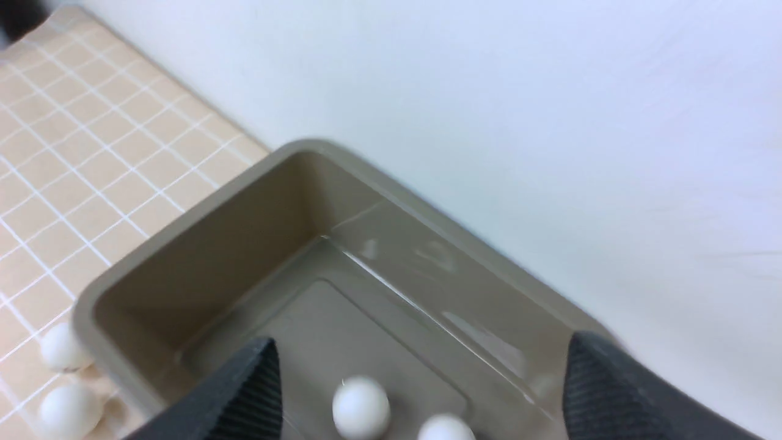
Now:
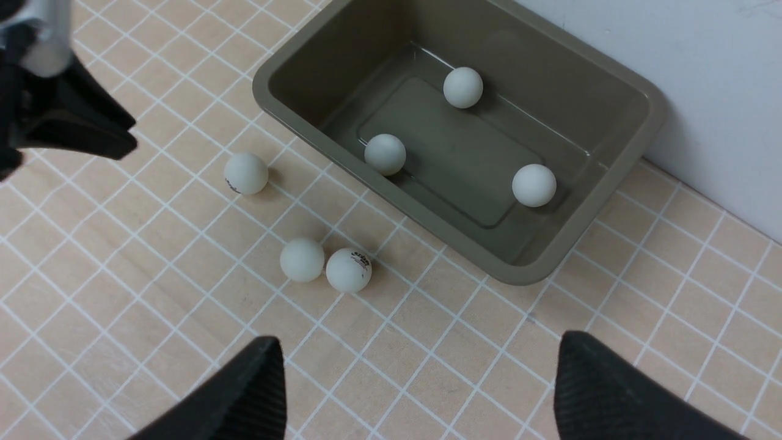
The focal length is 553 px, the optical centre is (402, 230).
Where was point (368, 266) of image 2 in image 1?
out of view
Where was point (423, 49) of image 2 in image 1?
[339, 247]
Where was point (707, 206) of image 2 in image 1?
out of view
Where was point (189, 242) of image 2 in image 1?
out of view
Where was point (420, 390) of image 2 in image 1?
out of view
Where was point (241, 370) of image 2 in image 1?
on the gripper
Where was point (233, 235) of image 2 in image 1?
out of view
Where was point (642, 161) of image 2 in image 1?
hidden
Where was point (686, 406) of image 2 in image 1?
on the gripper
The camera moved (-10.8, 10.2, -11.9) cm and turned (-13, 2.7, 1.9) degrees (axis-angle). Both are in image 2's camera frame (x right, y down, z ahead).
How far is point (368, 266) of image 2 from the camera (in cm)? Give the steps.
Same point in image 1: out of view, so can't triangulate
Depth by eye ≈ 48.2 cm
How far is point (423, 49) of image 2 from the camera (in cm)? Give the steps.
Same point in image 1: (339, 247)
Lens distortion: small
Corrected for the turn = (339, 247) rotated by (13, -2.7, -1.9) degrees = (309, 122)
Parallax in x = 309 - 423 = -114 px
Pixels from centre = 309 - 402 = -93 px
Depth = (focal length * move right - pixels from centre * move ahead) / parallax = (553 * (-10.8) - (-93) * (-11.9)) / (-114) = (-5972.4 - 1106.7) / (-114) = -7079.1 / (-114) = 62.1 cm
